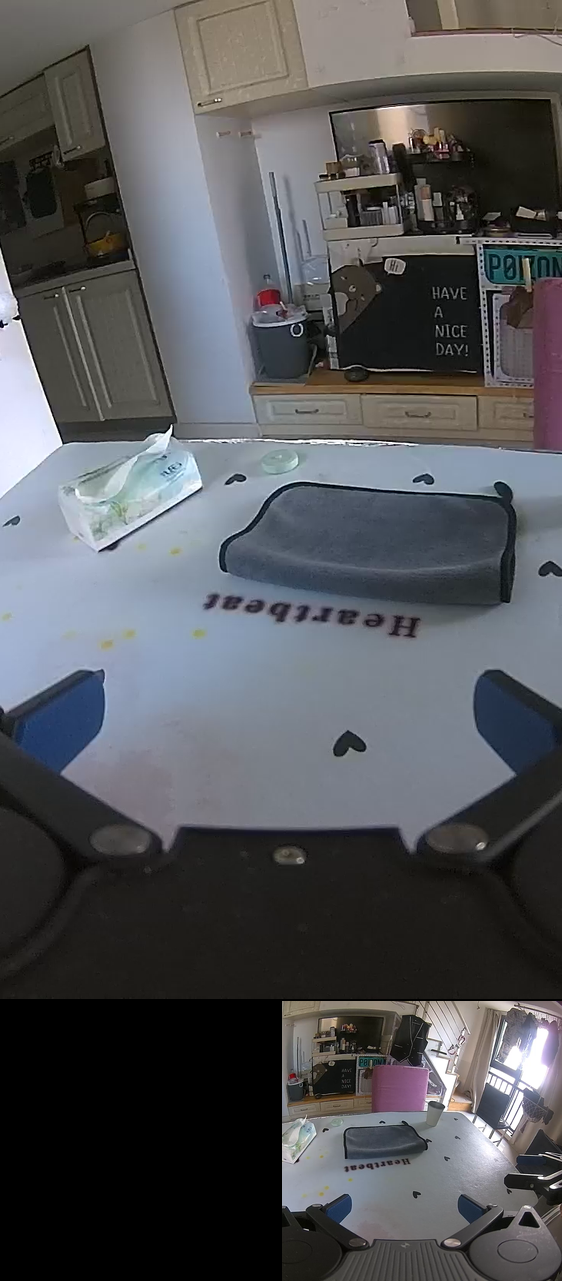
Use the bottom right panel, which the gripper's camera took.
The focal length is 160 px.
the metal cup at pixel 434,1113 grasp width:
66 mm
farther from lens, the white table at pixel 383,1184 or the metal cup at pixel 434,1113:
the metal cup
farther object (the tissue pack at pixel 294,1142 | the small round lid at pixel 337,1122):
the small round lid
the pink chair at pixel 399,1087 observed depth:
1934 mm
